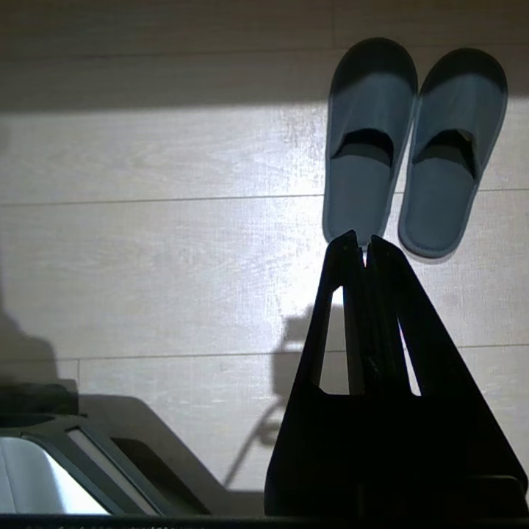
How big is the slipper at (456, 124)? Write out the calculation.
Real size ≈ 26.8 cm
Edges: (420, 255), (477, 50)
Size in the image = √((477 - 420)² + (255 - 50)²) = 213 px
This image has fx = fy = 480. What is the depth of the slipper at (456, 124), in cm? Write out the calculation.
Distance from the camera = focal length · real size / size in the image = 480 · 26.8 / 213 = 60.4 cm
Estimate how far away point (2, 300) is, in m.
0.592
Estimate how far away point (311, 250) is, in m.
0.599
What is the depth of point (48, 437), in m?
0.345
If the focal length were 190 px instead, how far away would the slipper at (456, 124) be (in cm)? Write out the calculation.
Distance from the camera = focal length · real size / size in the image = 190 · 26.8 / 213 = 23.9 cm
